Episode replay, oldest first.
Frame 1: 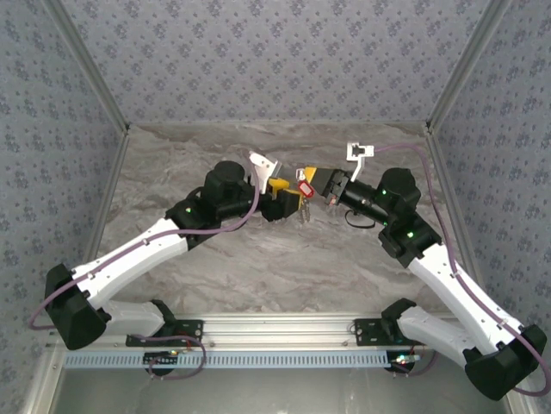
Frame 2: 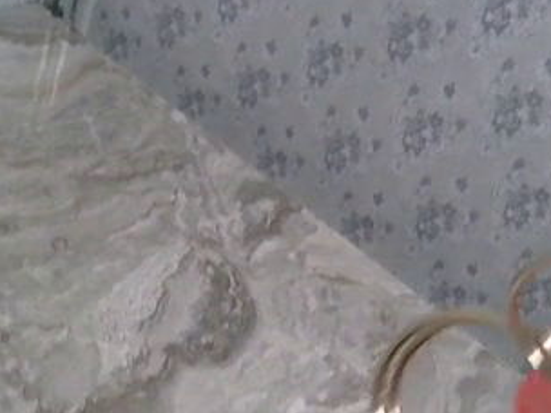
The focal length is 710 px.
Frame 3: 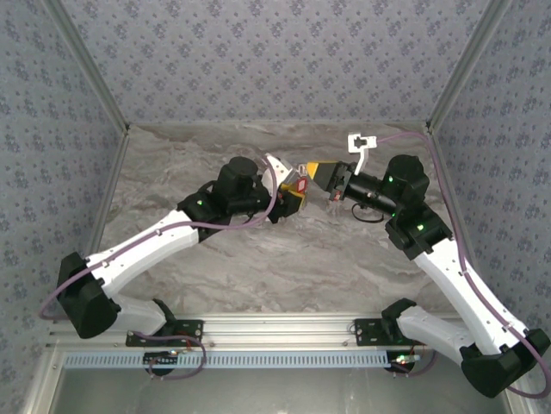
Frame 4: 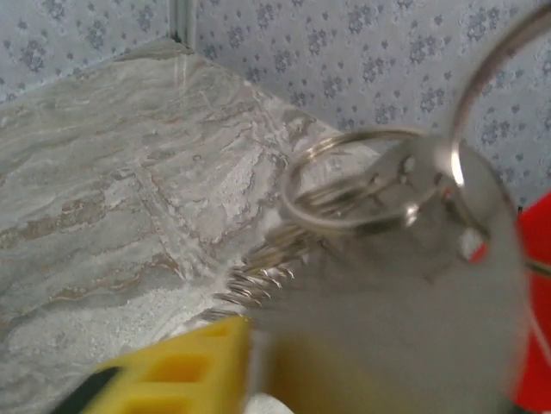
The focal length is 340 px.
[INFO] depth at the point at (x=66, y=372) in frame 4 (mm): 304
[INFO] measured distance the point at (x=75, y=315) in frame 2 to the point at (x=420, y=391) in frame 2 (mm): 277
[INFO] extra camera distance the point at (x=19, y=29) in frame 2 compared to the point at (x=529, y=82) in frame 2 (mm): 100
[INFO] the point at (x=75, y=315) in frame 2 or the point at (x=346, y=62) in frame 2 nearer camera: point at (x=75, y=315) in frame 2
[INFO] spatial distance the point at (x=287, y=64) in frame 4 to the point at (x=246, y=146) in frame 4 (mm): 242
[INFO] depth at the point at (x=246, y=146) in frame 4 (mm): 544
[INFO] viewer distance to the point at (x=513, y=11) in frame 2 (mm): 612
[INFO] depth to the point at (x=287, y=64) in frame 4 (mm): 678
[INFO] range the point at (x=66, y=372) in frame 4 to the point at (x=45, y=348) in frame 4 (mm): 31
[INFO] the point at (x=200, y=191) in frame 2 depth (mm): 645
